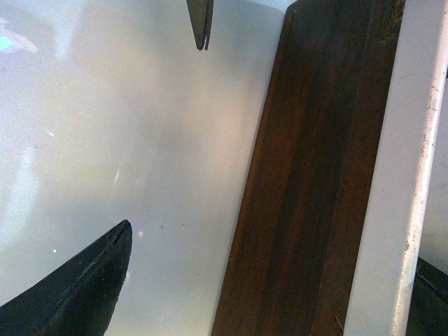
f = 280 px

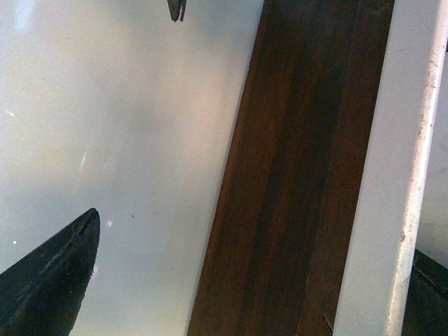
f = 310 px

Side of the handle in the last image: right.
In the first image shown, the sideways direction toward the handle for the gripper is right.
